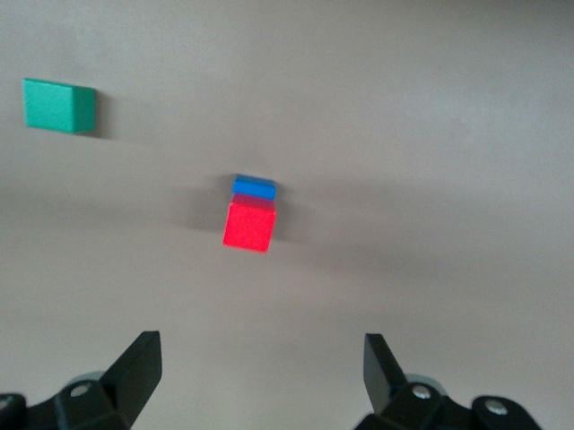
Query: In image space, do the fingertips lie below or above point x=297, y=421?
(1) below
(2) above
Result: 2
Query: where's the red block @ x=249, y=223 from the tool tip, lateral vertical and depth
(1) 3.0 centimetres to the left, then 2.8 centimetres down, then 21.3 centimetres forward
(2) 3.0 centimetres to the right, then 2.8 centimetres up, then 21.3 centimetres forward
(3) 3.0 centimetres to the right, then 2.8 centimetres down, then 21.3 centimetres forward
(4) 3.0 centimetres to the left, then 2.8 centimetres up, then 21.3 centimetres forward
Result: 4
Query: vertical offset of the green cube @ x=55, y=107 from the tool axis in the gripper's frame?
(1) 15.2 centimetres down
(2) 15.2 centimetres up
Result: 2
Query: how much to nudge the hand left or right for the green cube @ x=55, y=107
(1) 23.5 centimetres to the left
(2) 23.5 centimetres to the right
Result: 1
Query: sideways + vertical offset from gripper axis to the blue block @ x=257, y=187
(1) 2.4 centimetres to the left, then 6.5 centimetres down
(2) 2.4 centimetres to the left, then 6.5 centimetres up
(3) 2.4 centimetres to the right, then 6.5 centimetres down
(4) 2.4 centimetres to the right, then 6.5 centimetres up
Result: 2
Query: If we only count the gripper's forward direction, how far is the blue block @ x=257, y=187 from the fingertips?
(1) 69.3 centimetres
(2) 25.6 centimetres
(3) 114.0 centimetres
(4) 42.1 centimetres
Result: 2
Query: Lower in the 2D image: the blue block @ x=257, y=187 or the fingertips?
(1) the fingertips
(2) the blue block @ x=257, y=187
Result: 1
